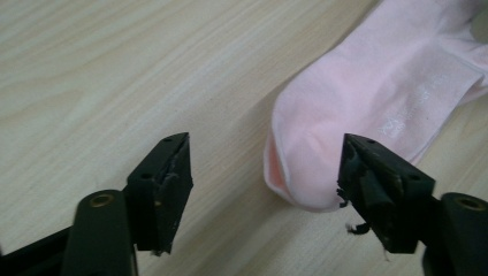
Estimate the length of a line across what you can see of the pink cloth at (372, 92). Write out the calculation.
Actual size ~ 8.3 cm
Endpoints: (334, 49), (423, 150)
Size in the image = sqrt((423 - 334)**2 + (150 - 49)**2) = 135 px
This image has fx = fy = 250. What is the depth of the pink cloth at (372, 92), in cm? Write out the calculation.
Distance from the camera = focal length * actual size / size in the image = 250 * 8.3 / 135 = 15.4 cm
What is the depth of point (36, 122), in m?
0.135
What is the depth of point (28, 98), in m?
0.138
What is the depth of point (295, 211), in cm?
13.6
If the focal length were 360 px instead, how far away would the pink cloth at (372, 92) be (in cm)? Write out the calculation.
Distance from the camera = focal length * actual size / size in the image = 360 * 8.3 / 135 = 22.1 cm
